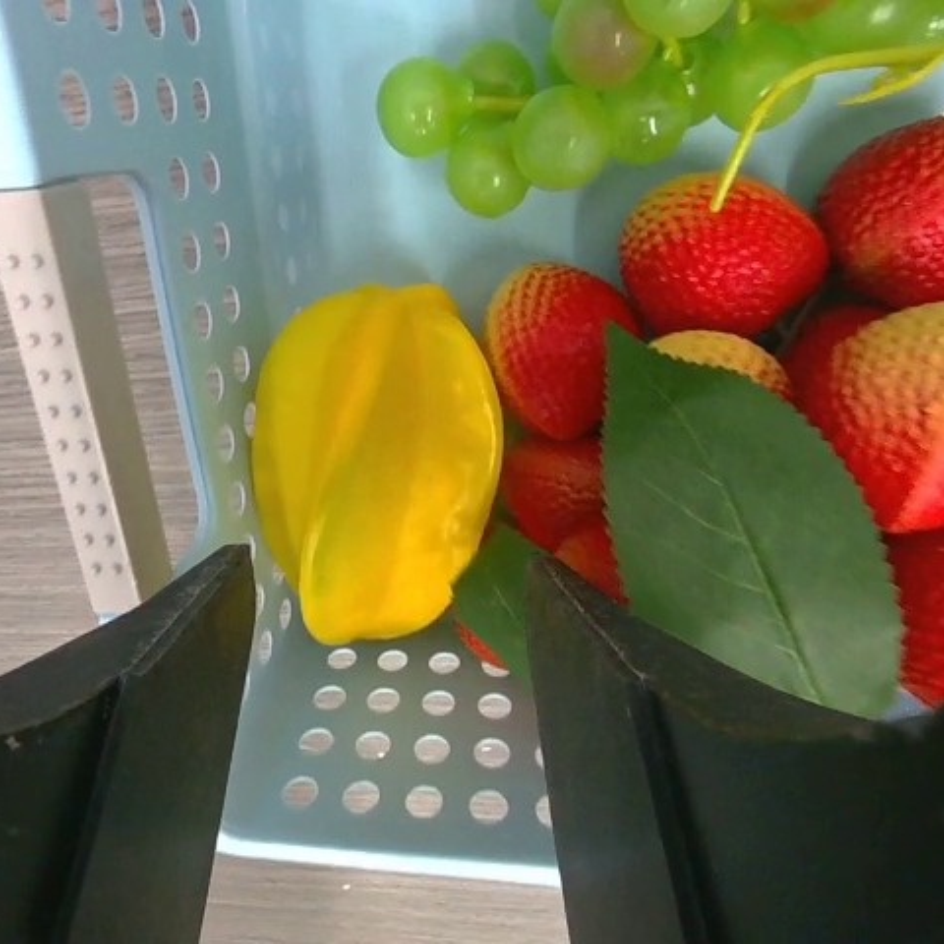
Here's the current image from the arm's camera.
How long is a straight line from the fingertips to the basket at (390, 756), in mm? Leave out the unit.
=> 64
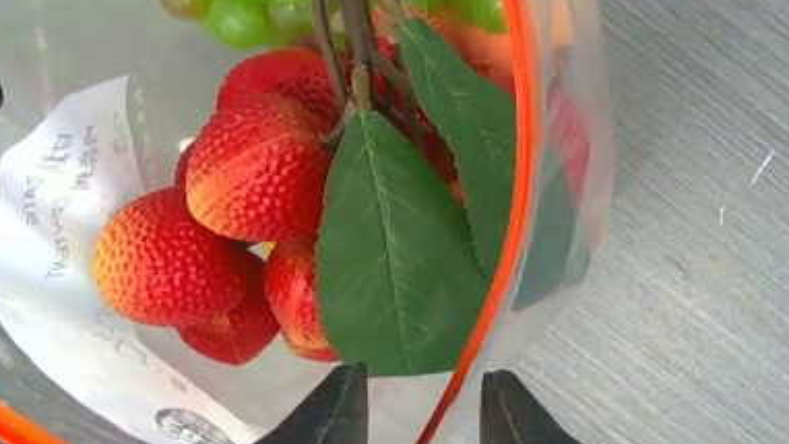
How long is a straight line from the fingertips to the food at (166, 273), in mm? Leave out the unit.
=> 88
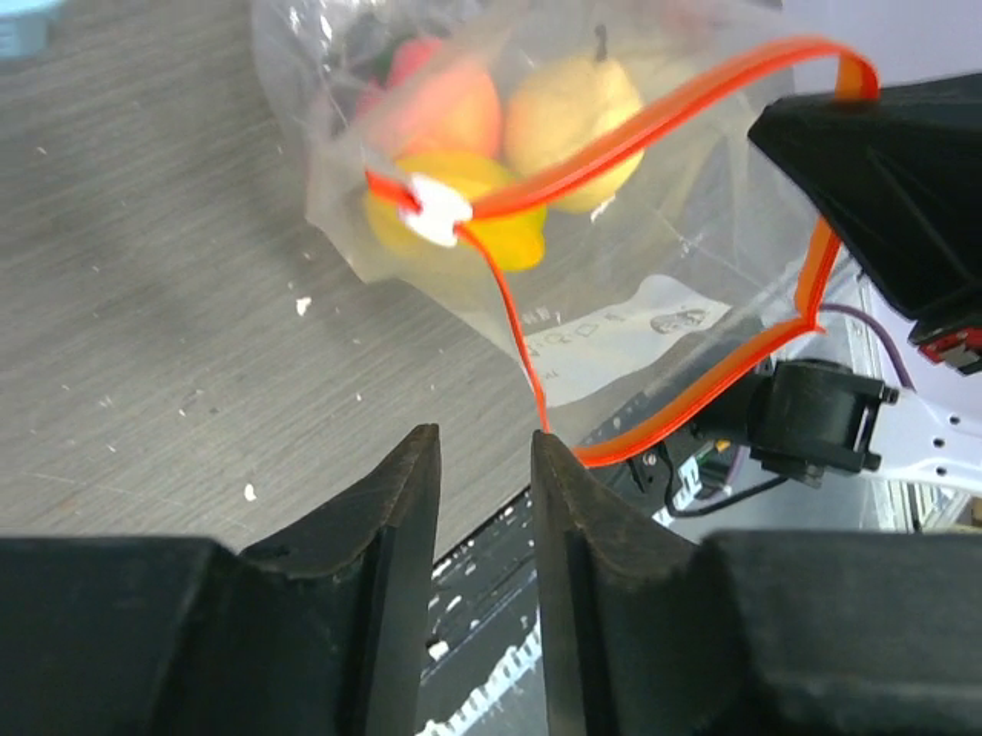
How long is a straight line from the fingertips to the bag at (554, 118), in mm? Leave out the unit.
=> 202
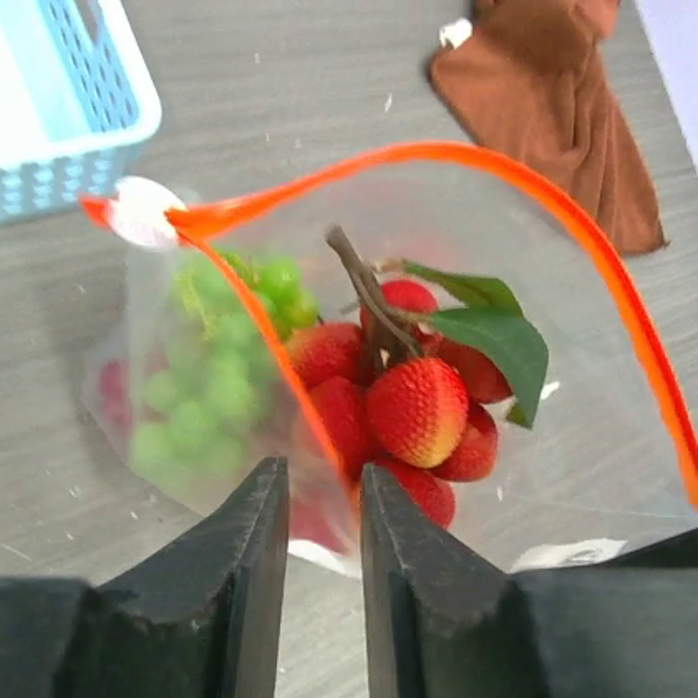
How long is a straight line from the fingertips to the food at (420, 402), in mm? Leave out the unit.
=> 83
